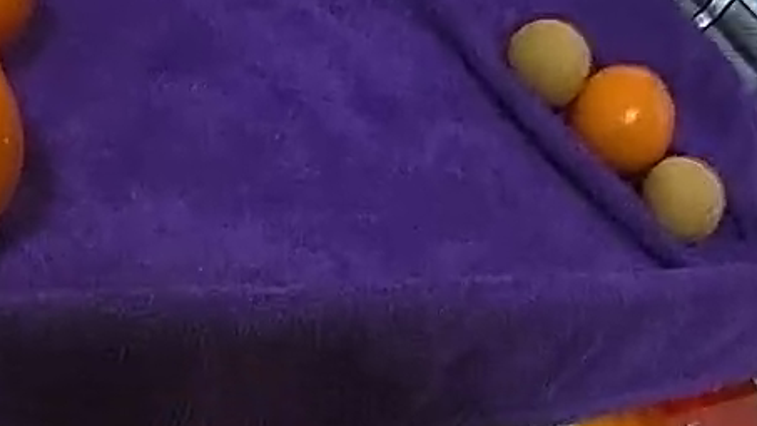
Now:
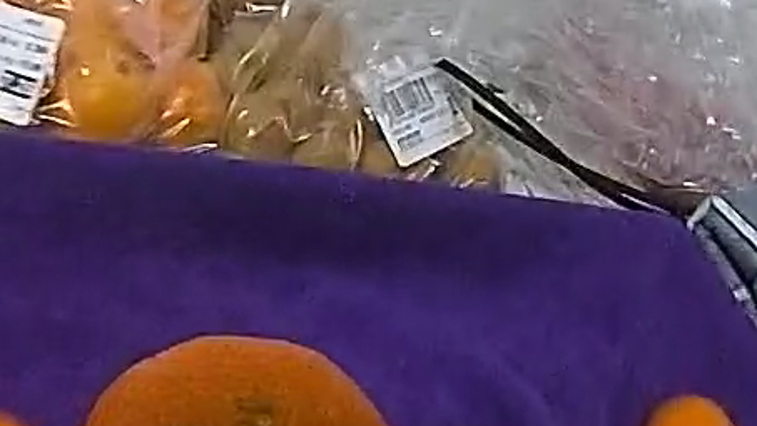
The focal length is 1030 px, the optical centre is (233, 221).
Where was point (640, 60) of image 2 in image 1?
out of view
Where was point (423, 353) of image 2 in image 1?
out of view
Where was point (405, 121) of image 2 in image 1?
out of view
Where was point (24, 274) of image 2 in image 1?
out of view
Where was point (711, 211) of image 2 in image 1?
out of view
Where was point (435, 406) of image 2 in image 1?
out of view
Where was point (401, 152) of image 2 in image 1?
out of view
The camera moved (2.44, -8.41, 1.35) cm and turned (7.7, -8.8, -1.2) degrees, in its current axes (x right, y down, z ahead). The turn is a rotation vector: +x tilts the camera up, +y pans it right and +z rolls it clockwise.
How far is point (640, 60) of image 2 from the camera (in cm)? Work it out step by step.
Same point in image 1: out of view, so can't triangulate
Depth by eye ≈ 44.6 cm
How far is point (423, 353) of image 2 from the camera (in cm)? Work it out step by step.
Same point in image 1: out of view, so can't triangulate
Depth by eye ≈ 30.7 cm
